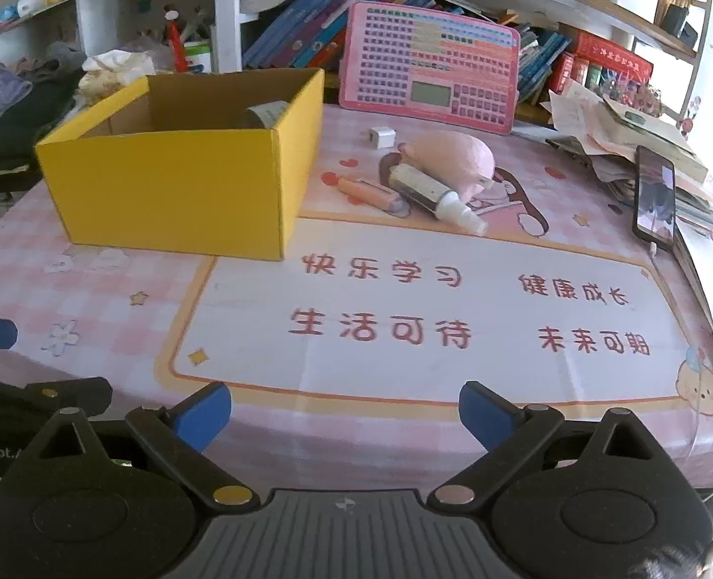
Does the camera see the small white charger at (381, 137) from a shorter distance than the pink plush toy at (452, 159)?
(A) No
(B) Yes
(A)

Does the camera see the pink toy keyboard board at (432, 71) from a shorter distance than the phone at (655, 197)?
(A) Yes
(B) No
(B)

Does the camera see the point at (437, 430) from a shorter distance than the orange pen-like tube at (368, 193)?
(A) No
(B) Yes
(B)

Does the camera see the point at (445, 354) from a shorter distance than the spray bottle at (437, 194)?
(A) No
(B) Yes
(B)

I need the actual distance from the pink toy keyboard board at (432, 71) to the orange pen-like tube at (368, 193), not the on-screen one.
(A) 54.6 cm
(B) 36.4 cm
(B)

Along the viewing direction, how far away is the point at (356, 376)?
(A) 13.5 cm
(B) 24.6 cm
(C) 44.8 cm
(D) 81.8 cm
(B)

